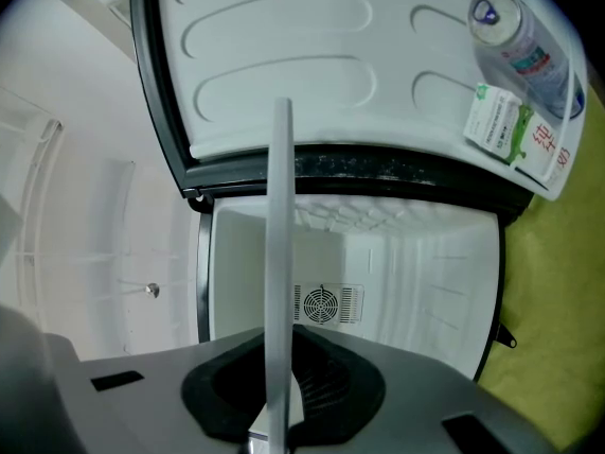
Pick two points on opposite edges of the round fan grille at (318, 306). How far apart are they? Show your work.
Actual span ≈ 7.6 cm
Endpoints: (304, 306), (337, 306)
Apparent span = 337 − 304 = 33 px
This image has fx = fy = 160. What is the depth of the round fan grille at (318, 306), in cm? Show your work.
Depth = focal length × actual span / apparent span = 160 × 7.6 / 33 = 36.8 cm
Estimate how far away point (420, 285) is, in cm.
30.8
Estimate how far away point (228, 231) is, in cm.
20.8
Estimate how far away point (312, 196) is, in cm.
16.8
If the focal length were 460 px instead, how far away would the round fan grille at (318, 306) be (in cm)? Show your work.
Depth = focal length × actual span / apparent span = 460 × 7.6 / 33 = 105.9 cm
